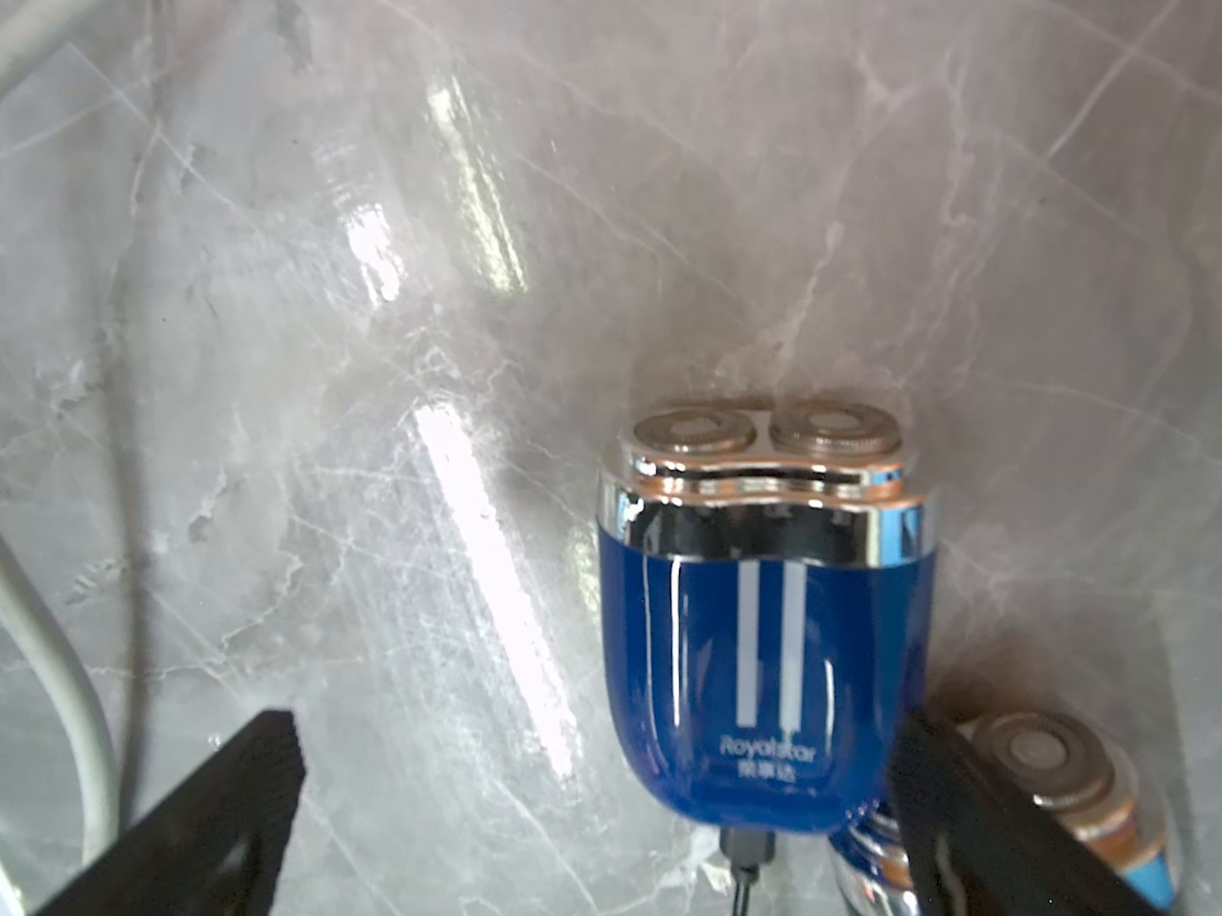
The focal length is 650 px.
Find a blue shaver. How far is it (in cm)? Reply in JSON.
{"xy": [769, 530], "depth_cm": 10.2}
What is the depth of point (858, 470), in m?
0.100
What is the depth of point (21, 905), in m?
0.186
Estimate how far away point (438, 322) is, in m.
0.132
